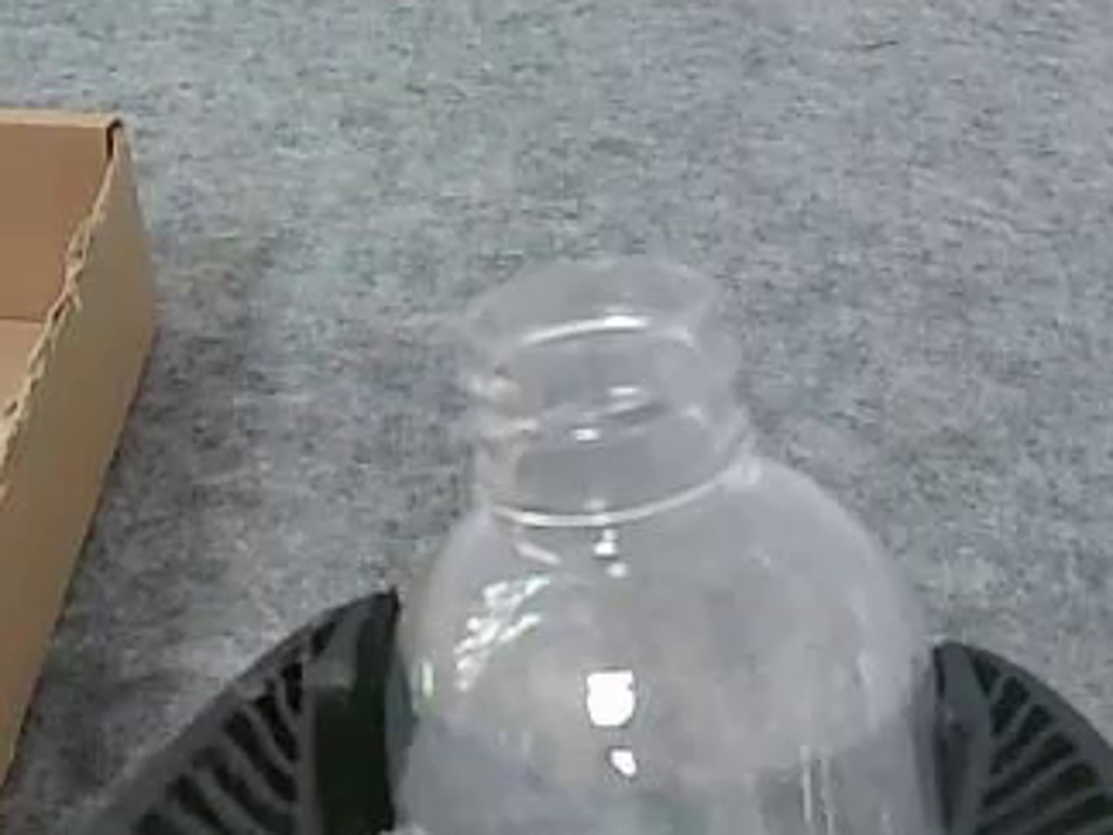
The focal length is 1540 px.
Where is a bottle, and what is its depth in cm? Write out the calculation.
Pixel: (671, 757)
Opposite edges: (410, 714), (929, 714)
Span in the image = 929 − 410 = 519 px
Actual span ≈ 4.1 cm
Depth = focal length × actual span / span in the image = 1540 × 4.1 / 519 = 12.2 cm
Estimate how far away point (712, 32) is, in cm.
44.1
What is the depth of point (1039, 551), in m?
0.310
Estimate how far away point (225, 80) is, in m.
0.406
